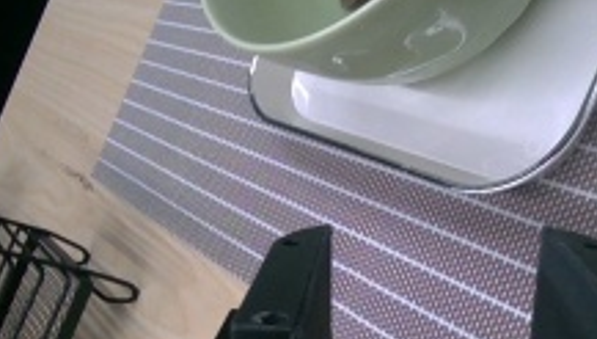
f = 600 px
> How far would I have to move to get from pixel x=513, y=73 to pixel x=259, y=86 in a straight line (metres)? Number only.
0.106
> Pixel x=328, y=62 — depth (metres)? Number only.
0.162
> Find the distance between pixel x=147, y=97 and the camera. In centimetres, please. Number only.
36.1
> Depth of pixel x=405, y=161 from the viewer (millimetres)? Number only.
205
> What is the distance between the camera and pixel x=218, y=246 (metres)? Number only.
0.270
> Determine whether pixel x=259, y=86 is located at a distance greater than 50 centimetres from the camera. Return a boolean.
False
